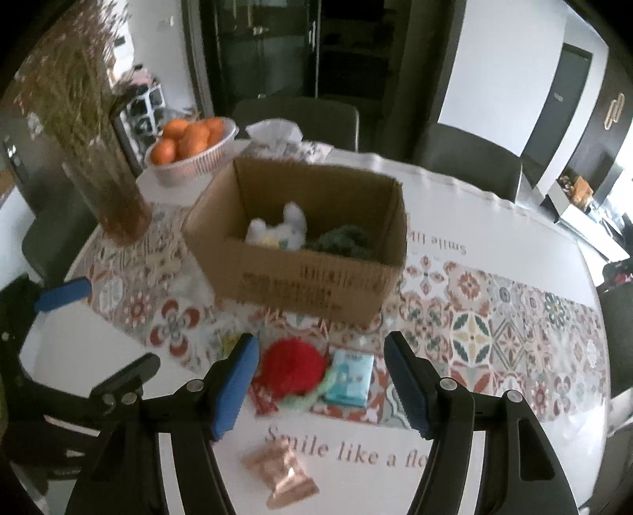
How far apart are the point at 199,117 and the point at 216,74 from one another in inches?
13.78

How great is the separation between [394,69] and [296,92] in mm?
634

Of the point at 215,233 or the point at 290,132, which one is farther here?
the point at 290,132

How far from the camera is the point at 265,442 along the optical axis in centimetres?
25.0

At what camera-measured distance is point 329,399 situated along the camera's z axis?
26.2cm

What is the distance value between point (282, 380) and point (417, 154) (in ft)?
2.078

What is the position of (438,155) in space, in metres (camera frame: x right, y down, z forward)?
(0.332, -0.327, 0.566)

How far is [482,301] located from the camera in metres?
0.365

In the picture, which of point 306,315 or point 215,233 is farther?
point 306,315

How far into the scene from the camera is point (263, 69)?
110.5 cm

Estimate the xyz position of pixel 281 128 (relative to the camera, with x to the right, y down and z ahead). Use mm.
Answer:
(-82, -307, 451)

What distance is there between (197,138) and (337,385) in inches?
21.56

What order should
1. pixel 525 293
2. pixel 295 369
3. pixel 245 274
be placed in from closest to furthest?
pixel 295 369 → pixel 245 274 → pixel 525 293

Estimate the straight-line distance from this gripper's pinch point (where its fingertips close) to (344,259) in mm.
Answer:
95

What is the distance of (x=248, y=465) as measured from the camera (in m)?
0.220

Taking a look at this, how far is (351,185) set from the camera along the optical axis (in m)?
0.308

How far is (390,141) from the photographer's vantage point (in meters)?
1.483

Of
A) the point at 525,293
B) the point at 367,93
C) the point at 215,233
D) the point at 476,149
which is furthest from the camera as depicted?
the point at 367,93

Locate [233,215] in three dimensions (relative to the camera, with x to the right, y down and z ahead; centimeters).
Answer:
(-13.2, -8.8, 34.9)

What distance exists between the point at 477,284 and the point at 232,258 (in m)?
0.410

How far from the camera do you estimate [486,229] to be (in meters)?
0.463

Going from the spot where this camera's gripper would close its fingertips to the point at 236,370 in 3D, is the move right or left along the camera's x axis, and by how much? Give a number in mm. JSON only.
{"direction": "left", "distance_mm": 34}

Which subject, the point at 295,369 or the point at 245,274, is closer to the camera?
the point at 295,369

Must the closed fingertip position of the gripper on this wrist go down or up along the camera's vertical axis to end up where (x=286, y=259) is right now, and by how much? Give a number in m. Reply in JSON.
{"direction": "up", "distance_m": 0.049}

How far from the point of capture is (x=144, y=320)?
0.326 metres

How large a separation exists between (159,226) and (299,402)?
0.444 meters

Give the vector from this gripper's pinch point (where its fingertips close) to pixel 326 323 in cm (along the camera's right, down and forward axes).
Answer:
(0.9, 3.5, 21.2)
